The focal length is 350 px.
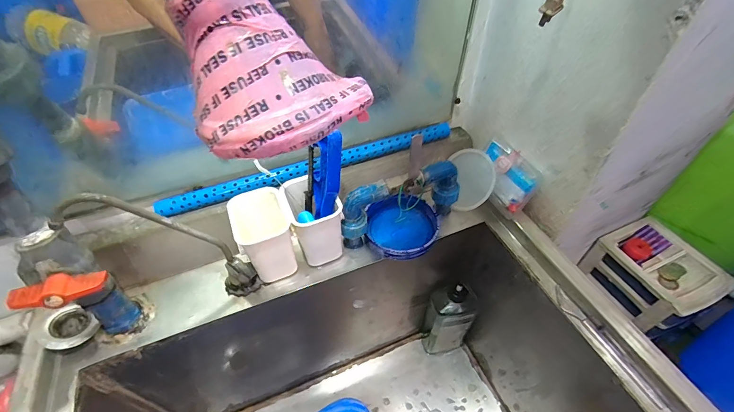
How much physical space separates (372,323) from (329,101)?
2.617ft

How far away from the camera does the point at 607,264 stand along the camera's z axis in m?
0.641

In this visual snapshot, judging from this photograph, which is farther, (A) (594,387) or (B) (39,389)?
(A) (594,387)

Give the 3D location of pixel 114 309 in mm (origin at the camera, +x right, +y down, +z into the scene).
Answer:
(-323, 132, 448)

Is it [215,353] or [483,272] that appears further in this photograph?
[215,353]

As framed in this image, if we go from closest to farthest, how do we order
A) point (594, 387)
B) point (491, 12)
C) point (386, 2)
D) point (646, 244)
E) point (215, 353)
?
point (491, 12), point (646, 244), point (594, 387), point (215, 353), point (386, 2)

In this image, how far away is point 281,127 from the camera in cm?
11.8

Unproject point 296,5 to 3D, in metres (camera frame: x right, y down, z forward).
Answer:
(-0.188, -0.534, 0.930)

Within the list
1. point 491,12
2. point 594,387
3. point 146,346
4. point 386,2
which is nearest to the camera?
point 146,346

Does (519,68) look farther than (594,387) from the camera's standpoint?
No

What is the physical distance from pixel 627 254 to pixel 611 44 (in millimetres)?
396

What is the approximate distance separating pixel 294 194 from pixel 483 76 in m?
0.366

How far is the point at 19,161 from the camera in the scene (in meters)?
0.406

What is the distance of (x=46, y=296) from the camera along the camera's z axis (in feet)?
1.196

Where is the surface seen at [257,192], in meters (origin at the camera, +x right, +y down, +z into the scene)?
(-0.154, -0.019, 0.493)

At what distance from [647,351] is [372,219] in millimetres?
394

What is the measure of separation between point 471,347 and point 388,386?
0.722 ft

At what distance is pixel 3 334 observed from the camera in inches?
21.45

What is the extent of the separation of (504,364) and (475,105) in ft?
1.914

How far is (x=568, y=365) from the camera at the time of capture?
0.717 meters

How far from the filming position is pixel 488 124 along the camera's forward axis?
605 mm

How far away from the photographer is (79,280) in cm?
38.4

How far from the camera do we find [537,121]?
50.6cm
